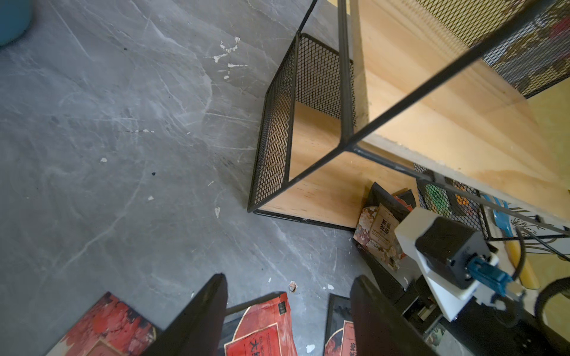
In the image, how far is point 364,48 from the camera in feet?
0.35

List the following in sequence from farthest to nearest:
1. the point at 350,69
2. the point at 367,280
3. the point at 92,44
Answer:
1. the point at 92,44
2. the point at 350,69
3. the point at 367,280

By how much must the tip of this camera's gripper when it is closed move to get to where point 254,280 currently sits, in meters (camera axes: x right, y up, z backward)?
(-0.033, -0.052, -0.108)

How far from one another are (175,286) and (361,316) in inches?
6.40

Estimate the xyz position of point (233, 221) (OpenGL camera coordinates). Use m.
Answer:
(-0.056, -0.048, -0.210)

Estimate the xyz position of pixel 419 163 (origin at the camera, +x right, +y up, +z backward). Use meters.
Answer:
(0.068, 0.004, -0.102)

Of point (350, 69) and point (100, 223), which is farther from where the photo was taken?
point (100, 223)

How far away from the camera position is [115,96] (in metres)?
0.20

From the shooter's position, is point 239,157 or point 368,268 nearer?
point 239,157

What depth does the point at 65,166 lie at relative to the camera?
16.3 cm

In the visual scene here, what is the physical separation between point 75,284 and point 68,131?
117 millimetres

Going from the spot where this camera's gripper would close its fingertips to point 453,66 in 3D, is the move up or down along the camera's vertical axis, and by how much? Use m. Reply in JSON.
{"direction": "up", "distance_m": 0.083}

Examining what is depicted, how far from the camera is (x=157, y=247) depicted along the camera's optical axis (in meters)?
0.17

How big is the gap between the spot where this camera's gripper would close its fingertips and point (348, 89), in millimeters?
95

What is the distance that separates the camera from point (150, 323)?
0.16 m

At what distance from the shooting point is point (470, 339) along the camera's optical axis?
0.514 ft

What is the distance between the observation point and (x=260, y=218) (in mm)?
224

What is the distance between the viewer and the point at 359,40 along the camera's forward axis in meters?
0.11

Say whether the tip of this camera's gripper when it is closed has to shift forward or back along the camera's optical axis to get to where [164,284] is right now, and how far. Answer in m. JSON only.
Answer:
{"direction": "forward", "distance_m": 0.075}

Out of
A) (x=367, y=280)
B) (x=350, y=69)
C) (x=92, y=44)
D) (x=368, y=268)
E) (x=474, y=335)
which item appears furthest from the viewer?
(x=368, y=268)

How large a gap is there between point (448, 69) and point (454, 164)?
65 mm

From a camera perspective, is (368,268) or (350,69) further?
(368,268)

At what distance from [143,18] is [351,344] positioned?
0.43 m

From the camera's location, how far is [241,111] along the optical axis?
0.834 feet

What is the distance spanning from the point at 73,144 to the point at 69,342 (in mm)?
140

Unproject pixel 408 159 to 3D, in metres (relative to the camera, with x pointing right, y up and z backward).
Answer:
(0.061, 0.006, -0.099)

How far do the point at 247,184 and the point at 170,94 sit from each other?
126 mm
